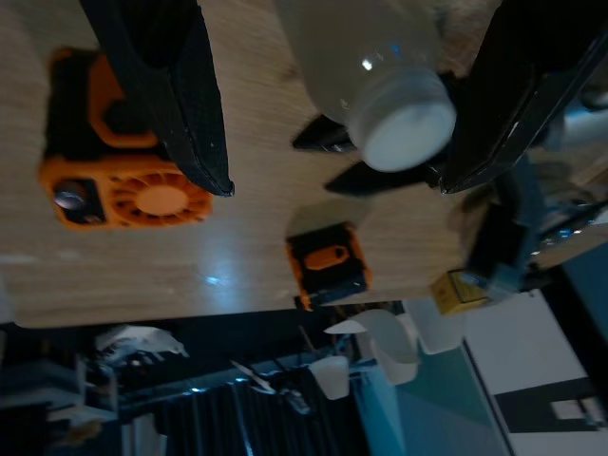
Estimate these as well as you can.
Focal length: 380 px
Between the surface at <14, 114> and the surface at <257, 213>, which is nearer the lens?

the surface at <14, 114>

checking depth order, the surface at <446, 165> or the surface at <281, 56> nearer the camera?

the surface at <446, 165>

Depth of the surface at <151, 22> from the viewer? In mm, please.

65 millimetres

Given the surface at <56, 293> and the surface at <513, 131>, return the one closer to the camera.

the surface at <513, 131>

